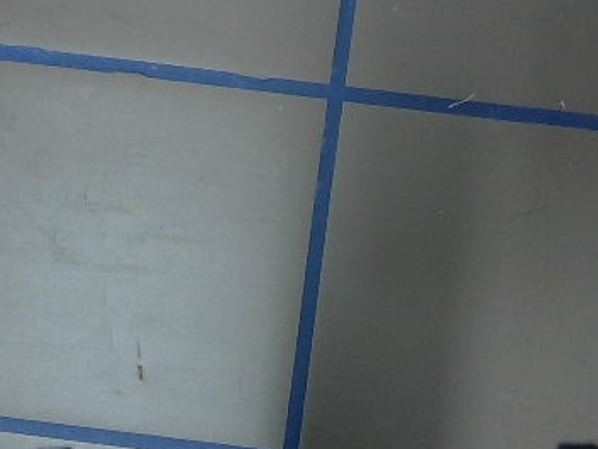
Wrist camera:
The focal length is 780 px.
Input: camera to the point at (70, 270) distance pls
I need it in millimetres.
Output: 503
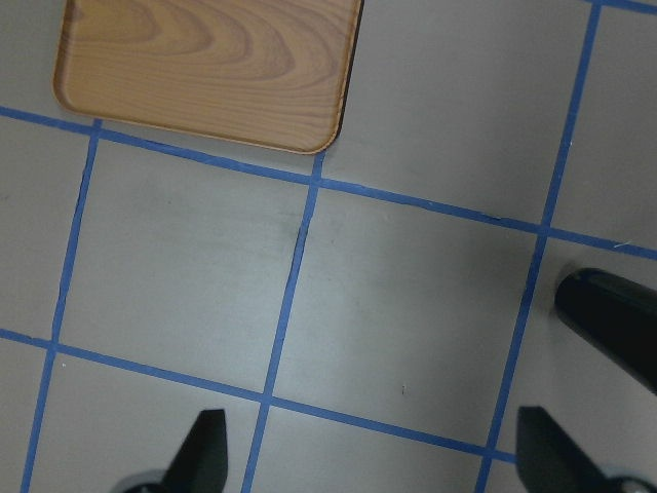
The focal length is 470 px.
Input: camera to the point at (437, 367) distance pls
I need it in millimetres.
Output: 499
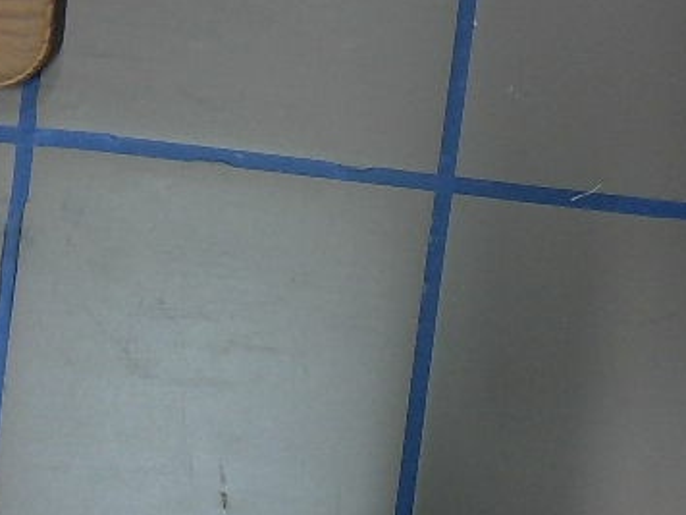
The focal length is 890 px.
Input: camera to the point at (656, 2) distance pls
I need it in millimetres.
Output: 508
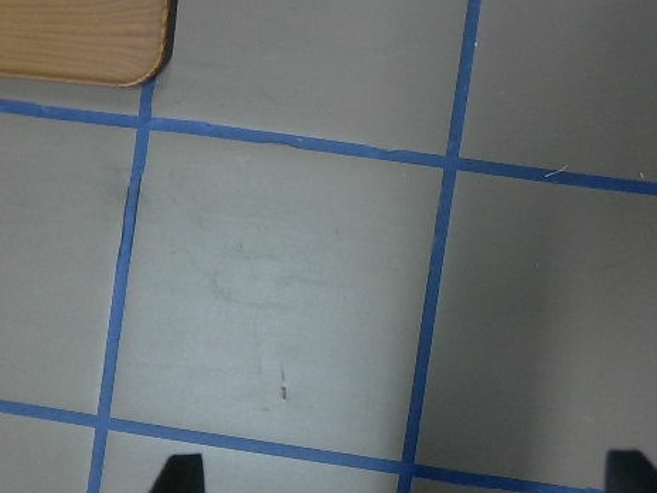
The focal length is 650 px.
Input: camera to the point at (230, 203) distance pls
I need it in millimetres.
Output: 514
